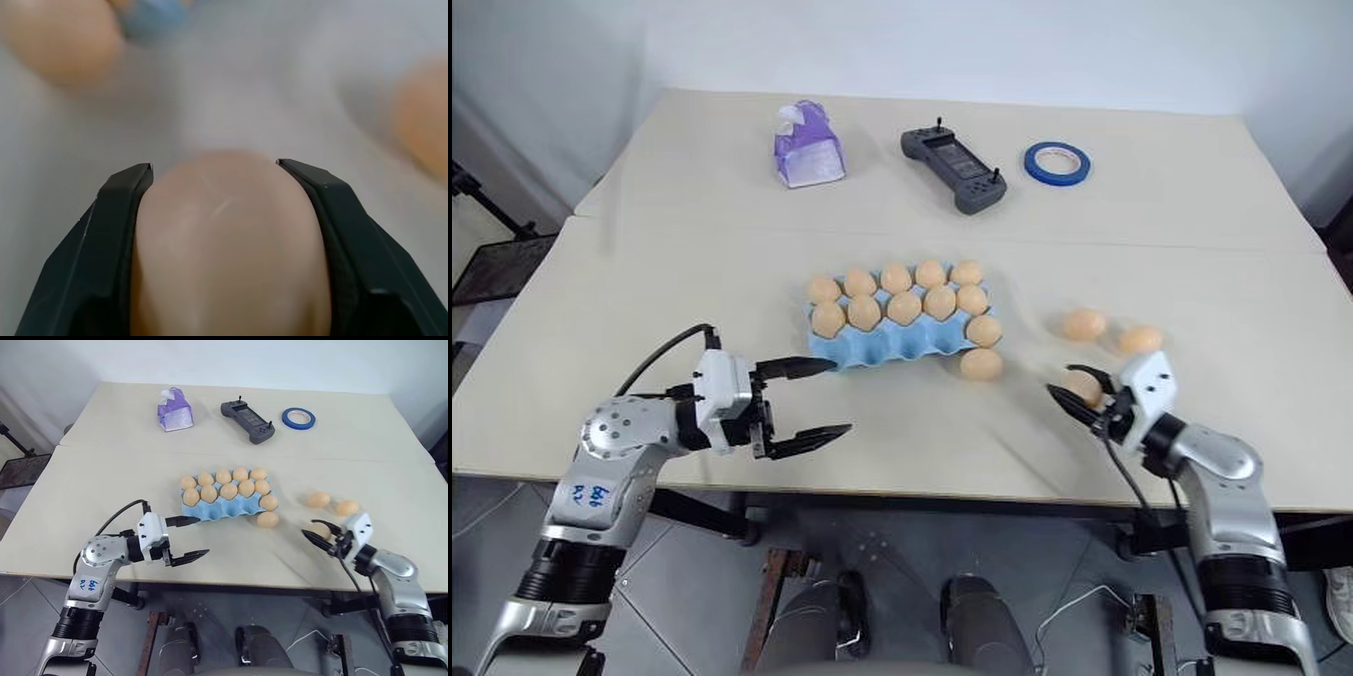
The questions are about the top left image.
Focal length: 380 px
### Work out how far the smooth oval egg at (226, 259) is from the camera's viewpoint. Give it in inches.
2.4 in

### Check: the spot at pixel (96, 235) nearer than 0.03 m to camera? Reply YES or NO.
NO

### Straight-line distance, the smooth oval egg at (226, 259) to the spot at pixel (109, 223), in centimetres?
2.2 cm

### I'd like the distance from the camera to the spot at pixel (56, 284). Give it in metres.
0.057 m

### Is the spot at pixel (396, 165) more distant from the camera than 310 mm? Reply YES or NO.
NO

